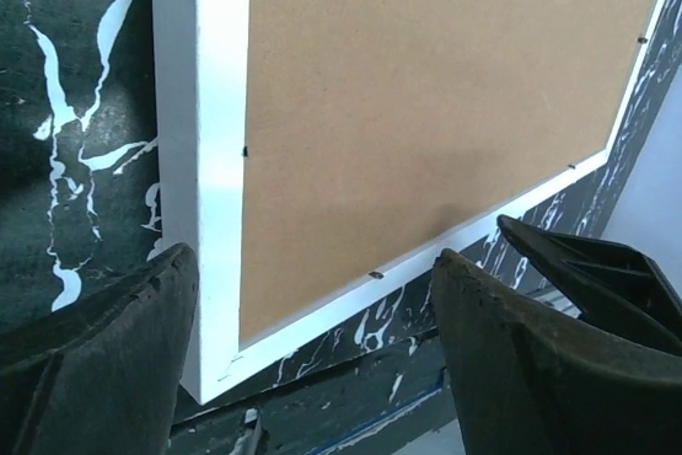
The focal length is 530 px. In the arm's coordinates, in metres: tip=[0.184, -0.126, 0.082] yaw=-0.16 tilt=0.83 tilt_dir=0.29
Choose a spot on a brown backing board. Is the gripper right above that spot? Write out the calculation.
Brown backing board: at (451, 3)
Spot straight below the gripper: (221, 191)
Error right in the image ≈ 0.130 m
Error up in the image ≈ 0.040 m
Image right, in the arm's axes = (cos(yaw), sin(yaw)) = (cos(-0.16), sin(-0.16)) = (0.987, -0.159)
Image up, in the arm's axes = (-sin(yaw), cos(yaw)) = (0.159, 0.987)
Move = error right * image right + error up * image up = 0.130 * (0.987, -0.159) + 0.040 * (0.159, 0.987) = (0.135, 0.019) m
Target = tip + move = (0.184, -0.126) + (0.135, 0.019) = (0.319, -0.107) m
Length of the move = sqrt(0.135^2 + 0.019^2) = 0.136 m
Lined up (within 0.02 m)? 0.136 >= 0.02, so no
